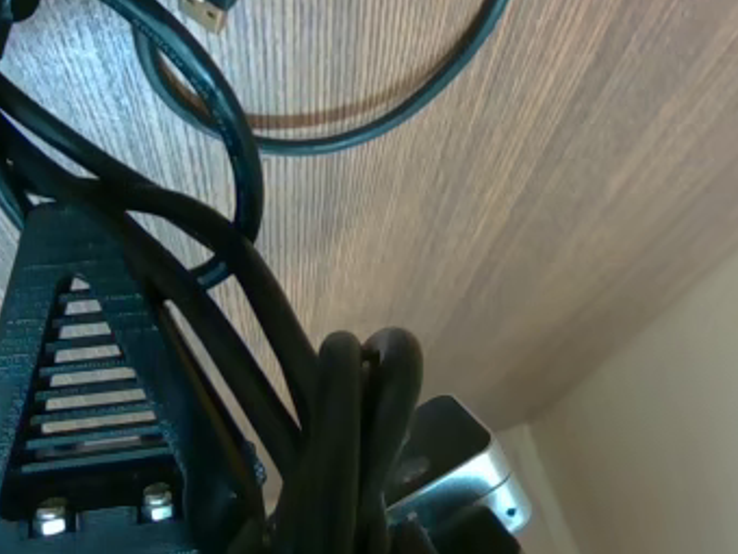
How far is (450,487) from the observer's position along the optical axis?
0.169 metres

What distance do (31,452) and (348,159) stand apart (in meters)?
0.174

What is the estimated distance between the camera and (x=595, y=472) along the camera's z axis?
0.829 meters

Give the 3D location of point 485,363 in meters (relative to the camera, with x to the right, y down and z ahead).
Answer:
(0.100, 0.076, 0.616)

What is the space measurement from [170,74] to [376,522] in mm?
158

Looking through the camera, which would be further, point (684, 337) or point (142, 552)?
point (684, 337)

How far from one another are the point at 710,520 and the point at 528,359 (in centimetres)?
22.8

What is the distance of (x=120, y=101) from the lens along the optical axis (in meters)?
0.206

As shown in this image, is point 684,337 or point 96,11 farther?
point 684,337

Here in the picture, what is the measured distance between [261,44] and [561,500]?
854 millimetres

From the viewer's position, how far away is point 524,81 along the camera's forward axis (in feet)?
0.869

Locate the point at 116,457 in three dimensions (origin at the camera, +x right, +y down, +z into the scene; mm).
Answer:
(-47, 33, 126)

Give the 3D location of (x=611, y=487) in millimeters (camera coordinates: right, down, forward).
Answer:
(275, 241, 806)

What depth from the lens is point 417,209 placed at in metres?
0.325

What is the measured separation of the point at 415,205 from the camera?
0.323 metres

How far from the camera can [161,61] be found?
0.198 meters

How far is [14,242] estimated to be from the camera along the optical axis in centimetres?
24.6

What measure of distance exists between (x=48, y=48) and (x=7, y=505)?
11.8cm

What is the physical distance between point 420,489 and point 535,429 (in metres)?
0.819

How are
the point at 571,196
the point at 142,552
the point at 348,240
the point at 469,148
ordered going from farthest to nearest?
the point at 571,196 → the point at 348,240 → the point at 469,148 → the point at 142,552

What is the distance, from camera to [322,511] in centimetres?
7.9

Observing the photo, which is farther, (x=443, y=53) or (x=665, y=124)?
(x=665, y=124)

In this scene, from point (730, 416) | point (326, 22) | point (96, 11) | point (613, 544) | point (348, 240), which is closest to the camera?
point (96, 11)
